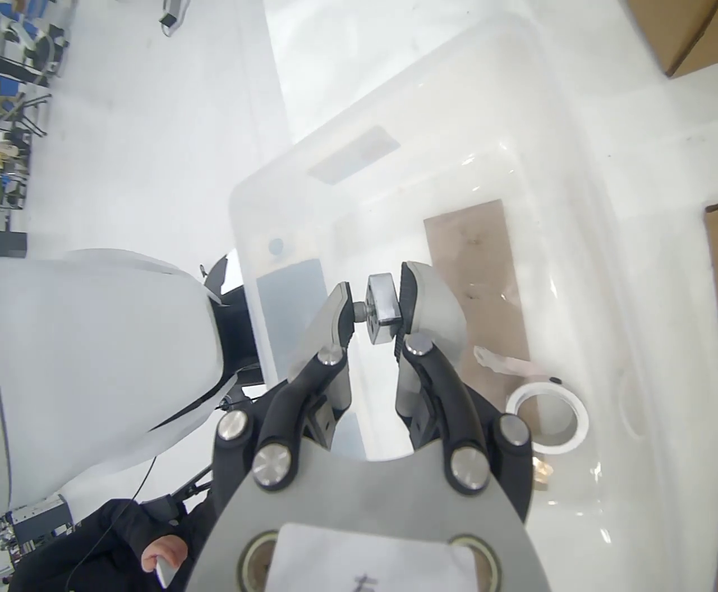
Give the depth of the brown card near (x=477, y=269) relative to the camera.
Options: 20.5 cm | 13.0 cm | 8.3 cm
20.5 cm
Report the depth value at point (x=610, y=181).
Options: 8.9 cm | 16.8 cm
16.8 cm
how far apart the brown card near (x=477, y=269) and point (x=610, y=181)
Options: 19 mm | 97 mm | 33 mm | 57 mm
97 mm
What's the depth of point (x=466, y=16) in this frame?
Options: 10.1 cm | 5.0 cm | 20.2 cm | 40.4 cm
20.2 cm
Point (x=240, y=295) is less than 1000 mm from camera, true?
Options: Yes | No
Yes
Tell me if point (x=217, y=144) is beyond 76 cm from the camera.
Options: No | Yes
Yes
